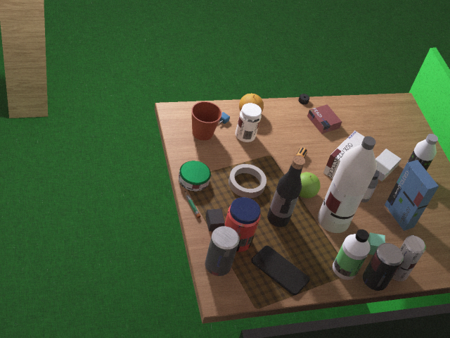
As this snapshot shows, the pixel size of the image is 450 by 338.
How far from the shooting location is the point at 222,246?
162.9cm

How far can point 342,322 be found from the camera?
52.81 inches

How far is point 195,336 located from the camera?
2.51 metres

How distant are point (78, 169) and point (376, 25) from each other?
76.77 inches

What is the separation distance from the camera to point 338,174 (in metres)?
1.74

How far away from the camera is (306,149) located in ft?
6.63

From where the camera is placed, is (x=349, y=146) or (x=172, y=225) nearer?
(x=349, y=146)

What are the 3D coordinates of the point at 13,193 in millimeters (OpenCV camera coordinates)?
(-835, 99, 2787)

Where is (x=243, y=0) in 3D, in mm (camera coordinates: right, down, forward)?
(103, -931, 3897)

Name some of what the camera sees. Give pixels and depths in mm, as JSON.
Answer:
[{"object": "bottle", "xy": [286, 194], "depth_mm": 1751}, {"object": "jar", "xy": [243, 220], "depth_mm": 1677}]

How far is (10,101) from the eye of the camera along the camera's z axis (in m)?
2.97

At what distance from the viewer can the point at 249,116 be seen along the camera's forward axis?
1.95 m

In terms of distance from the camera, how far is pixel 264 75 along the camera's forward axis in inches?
138.02

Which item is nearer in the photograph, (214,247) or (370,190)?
(214,247)

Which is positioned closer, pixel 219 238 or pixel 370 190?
pixel 219 238

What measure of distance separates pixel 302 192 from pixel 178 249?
3.170 feet

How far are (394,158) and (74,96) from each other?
166.8 centimetres

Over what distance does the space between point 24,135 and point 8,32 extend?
478 millimetres
